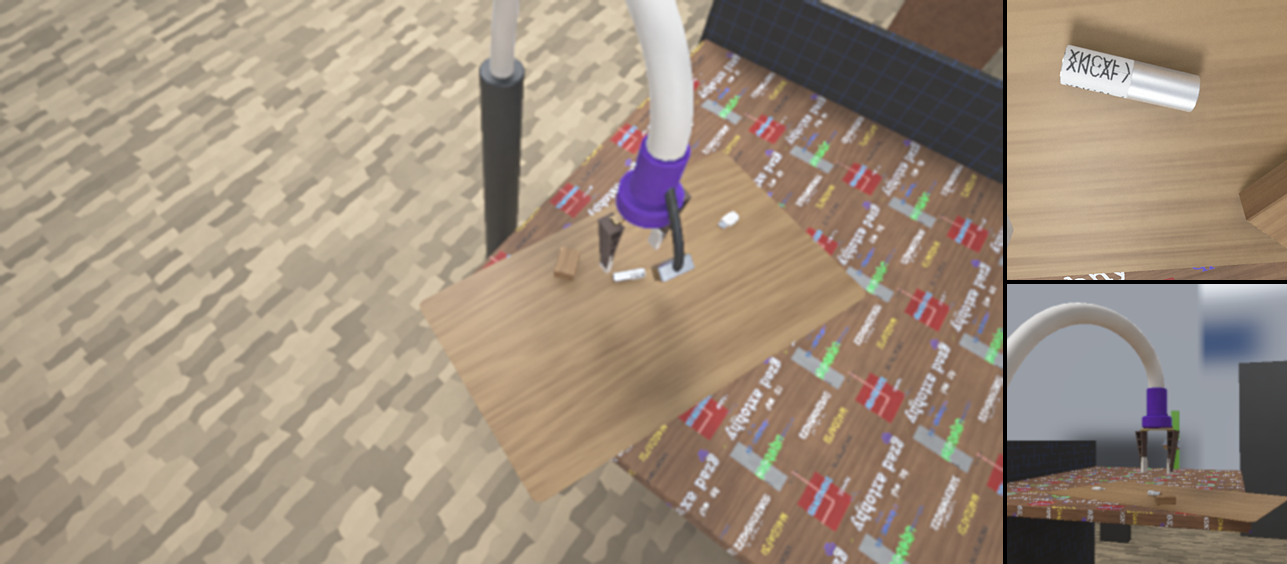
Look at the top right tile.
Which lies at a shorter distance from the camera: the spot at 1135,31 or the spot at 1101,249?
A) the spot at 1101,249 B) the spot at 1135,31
B
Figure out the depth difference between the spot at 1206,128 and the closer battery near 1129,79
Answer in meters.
0.029 m
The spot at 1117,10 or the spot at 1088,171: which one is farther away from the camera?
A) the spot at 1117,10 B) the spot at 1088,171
B
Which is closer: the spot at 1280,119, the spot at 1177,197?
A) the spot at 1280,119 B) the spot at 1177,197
A
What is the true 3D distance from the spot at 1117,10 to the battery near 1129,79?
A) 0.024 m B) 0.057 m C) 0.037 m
A
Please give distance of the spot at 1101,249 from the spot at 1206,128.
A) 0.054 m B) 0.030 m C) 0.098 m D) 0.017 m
C
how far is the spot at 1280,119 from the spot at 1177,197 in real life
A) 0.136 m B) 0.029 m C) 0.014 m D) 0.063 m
D
